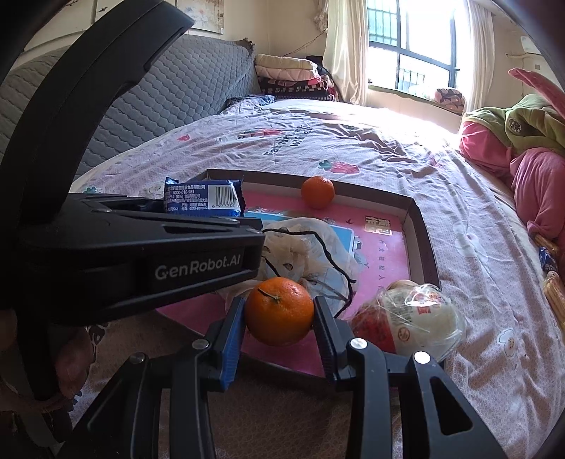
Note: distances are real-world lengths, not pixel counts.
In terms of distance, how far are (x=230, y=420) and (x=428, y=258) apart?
0.19 metres

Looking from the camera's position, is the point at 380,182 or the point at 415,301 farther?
the point at 380,182

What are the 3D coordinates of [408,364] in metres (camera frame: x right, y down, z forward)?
(0.050, 0.046, 0.065)

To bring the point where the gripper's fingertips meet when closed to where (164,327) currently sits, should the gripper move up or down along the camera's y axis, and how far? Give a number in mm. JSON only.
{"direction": "down", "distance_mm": 26}

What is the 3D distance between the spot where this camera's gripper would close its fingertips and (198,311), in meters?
0.07

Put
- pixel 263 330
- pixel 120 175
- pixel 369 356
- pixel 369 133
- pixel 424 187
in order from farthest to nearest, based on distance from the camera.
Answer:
pixel 369 133 > pixel 120 175 > pixel 424 187 > pixel 263 330 > pixel 369 356

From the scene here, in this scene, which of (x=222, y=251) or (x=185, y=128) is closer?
(x=222, y=251)

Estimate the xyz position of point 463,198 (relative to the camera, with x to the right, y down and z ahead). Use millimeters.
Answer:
(342, -91, 291)

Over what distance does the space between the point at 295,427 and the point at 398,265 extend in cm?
16.0

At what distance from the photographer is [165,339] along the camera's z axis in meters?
0.14

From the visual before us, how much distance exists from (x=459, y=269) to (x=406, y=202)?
10.4cm

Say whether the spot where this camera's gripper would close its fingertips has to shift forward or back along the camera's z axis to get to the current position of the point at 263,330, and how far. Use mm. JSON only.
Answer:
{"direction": "back", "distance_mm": 30}

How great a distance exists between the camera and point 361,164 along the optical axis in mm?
377

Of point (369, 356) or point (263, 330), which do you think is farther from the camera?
point (263, 330)

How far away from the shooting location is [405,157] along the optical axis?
0.42m

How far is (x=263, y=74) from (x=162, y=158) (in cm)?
155.6

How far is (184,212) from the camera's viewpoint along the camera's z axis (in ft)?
0.43

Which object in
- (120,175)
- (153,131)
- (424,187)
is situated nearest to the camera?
(424,187)

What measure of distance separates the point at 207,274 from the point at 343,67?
2645 mm

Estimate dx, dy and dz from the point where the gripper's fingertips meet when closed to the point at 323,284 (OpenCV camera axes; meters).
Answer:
(0.026, -0.013, 0.008)

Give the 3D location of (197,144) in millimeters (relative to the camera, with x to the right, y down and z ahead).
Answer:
(-209, -260, 476)

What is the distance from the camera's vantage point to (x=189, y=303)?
0.16 m

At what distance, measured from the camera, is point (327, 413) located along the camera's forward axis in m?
0.10

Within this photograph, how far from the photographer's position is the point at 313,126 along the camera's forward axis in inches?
22.49

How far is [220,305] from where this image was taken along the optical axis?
0.16 meters

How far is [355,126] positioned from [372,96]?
2166 mm

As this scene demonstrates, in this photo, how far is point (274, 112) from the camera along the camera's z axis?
2.445 ft
